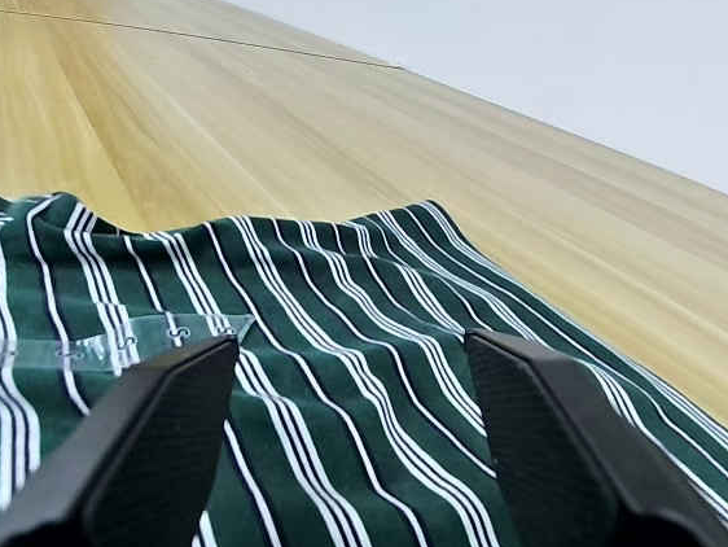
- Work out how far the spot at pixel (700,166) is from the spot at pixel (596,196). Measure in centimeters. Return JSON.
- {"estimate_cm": 24.3}
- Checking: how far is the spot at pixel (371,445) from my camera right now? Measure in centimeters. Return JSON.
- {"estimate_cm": 13.6}
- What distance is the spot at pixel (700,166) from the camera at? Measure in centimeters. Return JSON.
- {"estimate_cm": 53.9}
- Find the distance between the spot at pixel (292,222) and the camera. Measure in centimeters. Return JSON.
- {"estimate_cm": 23.4}
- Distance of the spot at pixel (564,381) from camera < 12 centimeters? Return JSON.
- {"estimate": true}
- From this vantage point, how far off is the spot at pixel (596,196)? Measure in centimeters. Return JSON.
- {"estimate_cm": 42.7}
